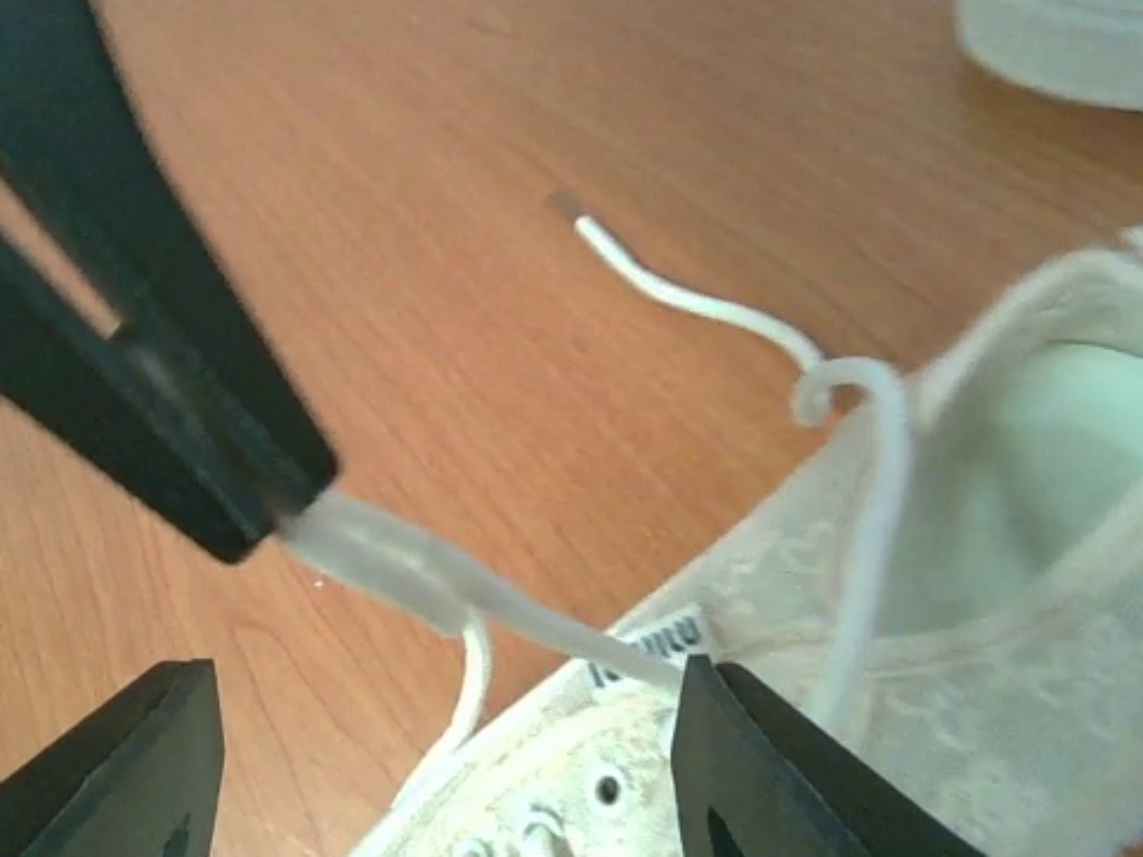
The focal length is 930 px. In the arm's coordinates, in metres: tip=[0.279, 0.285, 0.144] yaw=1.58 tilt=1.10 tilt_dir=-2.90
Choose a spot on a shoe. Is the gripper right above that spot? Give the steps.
Shoe: at (962, 586)
Where the gripper would land: (637, 825)
Error right in the image ≈ 0.058 m
Error up in the image ≈ 0.033 m
Image right, in the arm's axes = (cos(yaw), sin(yaw)) = (cos(1.58), sin(1.58)) = (-0.009, 1.000)
Image up, in the arm's axes = (-sin(yaw), cos(yaw)) = (-1.000, -0.009)
Move = error right × image right + error up × image up = 0.058 × (-0.009, 1.000) + 0.033 × (-1.000, -0.009) = (-0.034, 0.058) m
New position = tip + move = (0.279, 0.285) + (-0.034, 0.058) = (0.245, 0.343) m
Length of the move = √((-0.034)² + 0.058²) = 0.067 m
Lined up (within 0.02 m)? 0.067 ≥ 0.02, so no
